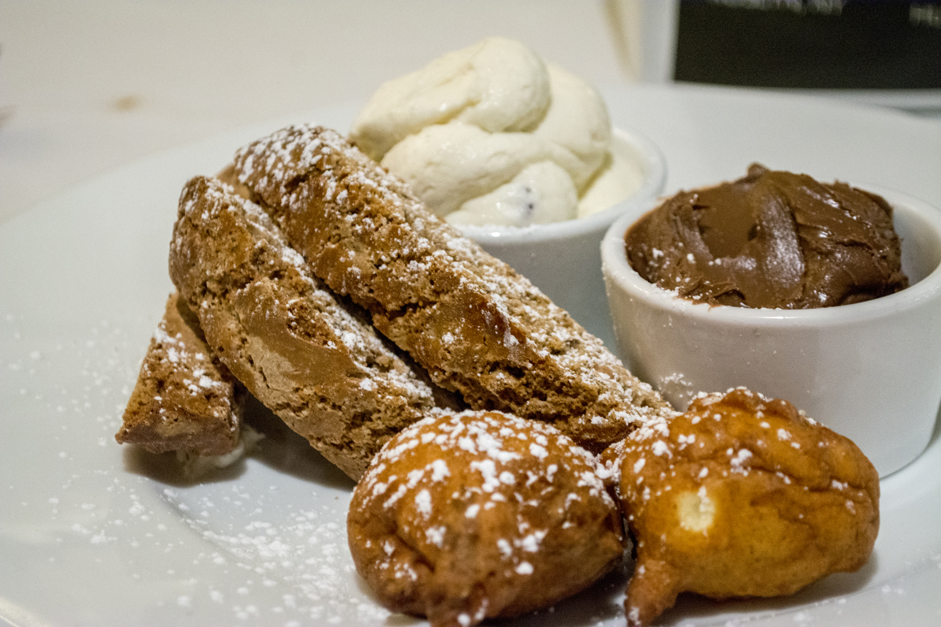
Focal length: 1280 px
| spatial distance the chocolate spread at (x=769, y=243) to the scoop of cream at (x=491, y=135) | 7.6 centimeters |
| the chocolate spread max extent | 5.8 centimeters |
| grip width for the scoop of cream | 6.3 centimeters |
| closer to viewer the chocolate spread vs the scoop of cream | the chocolate spread |
